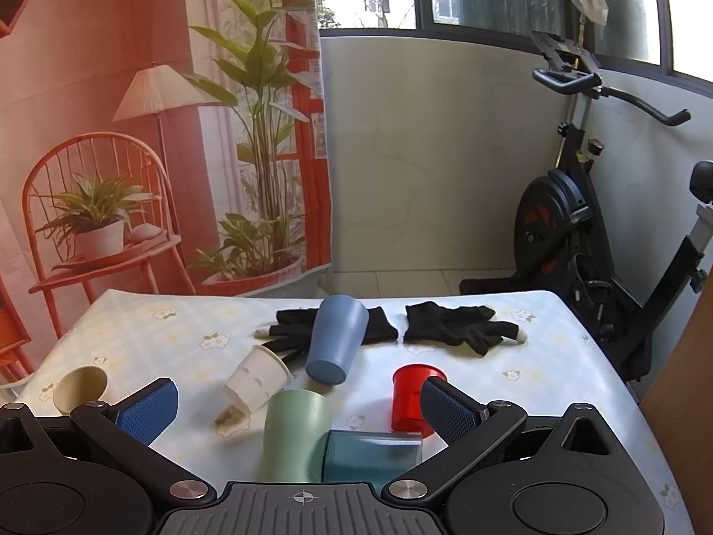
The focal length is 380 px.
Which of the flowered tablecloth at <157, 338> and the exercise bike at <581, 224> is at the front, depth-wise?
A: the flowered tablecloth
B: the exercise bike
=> A
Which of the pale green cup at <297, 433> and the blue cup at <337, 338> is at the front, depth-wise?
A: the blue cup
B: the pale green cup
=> B
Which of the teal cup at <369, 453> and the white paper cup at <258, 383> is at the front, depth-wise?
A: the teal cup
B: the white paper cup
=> A
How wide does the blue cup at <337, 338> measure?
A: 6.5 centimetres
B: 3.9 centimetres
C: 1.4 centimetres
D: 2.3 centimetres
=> A
